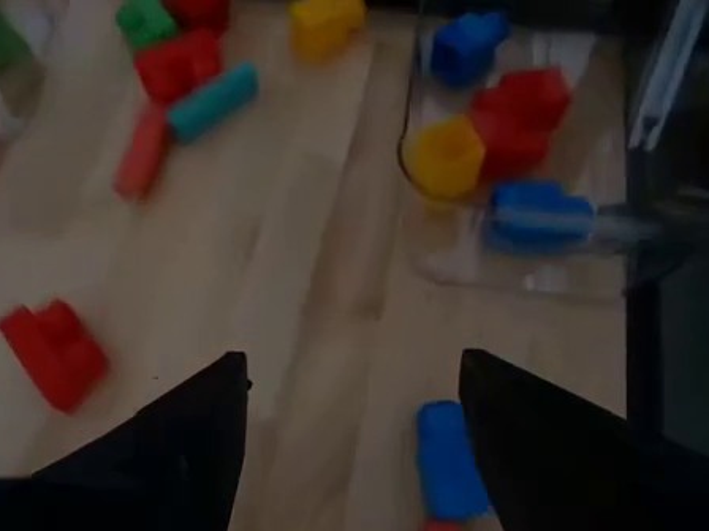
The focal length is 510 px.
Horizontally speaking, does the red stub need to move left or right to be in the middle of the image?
Right.
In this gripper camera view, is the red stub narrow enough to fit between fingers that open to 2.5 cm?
No.
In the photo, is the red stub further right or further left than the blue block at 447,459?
Left.
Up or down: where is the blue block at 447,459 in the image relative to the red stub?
Down.
